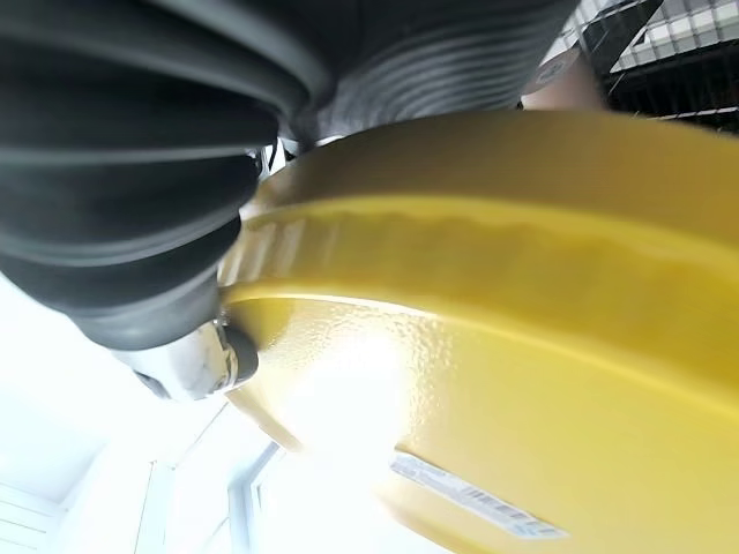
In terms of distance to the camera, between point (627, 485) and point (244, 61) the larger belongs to point (627, 485).
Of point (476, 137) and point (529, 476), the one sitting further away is point (529, 476).
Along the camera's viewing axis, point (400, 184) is 6.1 cm out.
